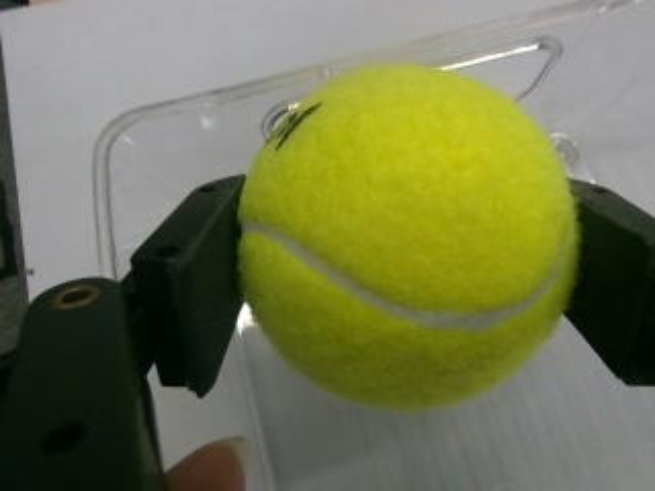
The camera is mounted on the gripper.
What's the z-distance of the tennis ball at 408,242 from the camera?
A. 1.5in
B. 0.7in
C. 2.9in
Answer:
C. 2.9in
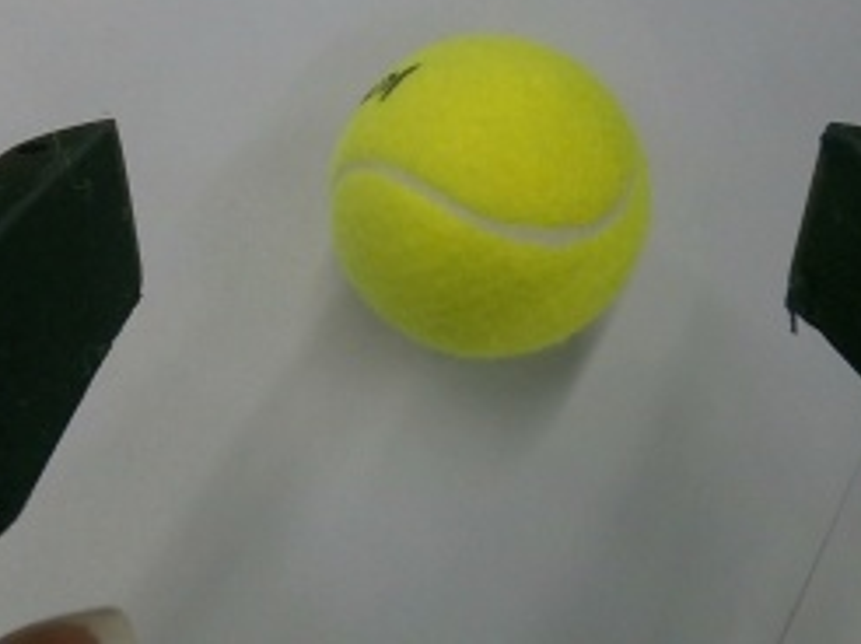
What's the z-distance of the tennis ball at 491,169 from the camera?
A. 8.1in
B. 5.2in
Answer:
B. 5.2in
